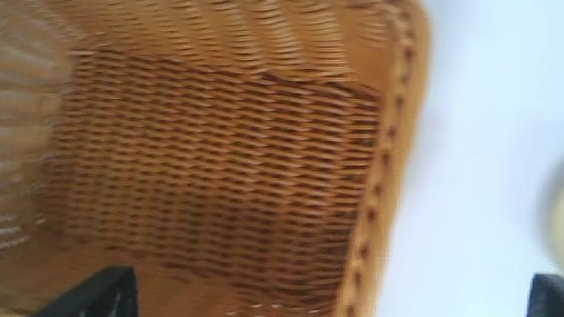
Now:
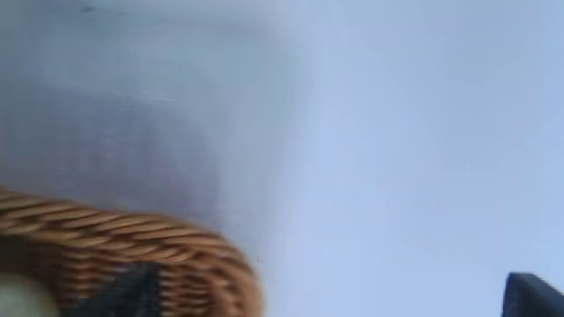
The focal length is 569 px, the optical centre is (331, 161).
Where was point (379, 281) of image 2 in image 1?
[553, 105]
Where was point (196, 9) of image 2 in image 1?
out of view
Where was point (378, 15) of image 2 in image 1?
out of view
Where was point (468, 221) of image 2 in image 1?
out of view
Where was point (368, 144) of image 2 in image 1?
out of view
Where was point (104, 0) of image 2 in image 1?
out of view
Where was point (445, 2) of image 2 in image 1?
out of view
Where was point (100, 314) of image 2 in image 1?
on the gripper
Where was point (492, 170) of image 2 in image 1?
out of view
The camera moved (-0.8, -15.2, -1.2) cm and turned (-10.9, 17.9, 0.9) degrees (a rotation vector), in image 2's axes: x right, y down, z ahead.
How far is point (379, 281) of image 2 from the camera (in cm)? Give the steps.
Match in image 1: (553, 105)
Lens distortion: small
Corrected for the turn = (553, 105) rotated by (10.9, -17.9, -0.9) degrees = (367, -3)
Disparity in y = -3 - 281 = -284 px
Pixels from centre = -3 - 161 = -164 px
Depth = (focal length · move down - pixels from centre · move ahead) / disparity = (569 · (-15.2) - (-164) · (-1.2)) / (-284) = (-8648.8 - 196.8) / (-284) = -8845.6 / (-284) = 31.1 cm
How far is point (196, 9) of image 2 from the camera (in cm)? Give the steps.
Match in image 1: out of view, so can't triangulate
Depth by eye ≈ 30.2 cm
